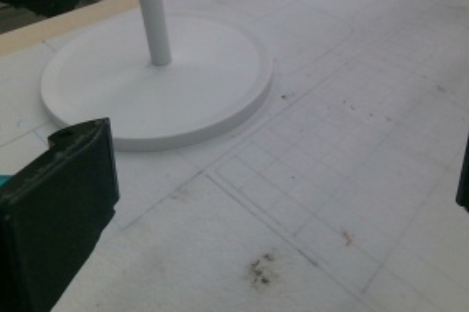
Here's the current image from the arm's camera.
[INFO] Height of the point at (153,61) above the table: 0.6 inches
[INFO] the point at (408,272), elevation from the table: 0.0 inches
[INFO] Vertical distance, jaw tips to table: 4.7 inches
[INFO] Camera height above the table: 7.9 inches
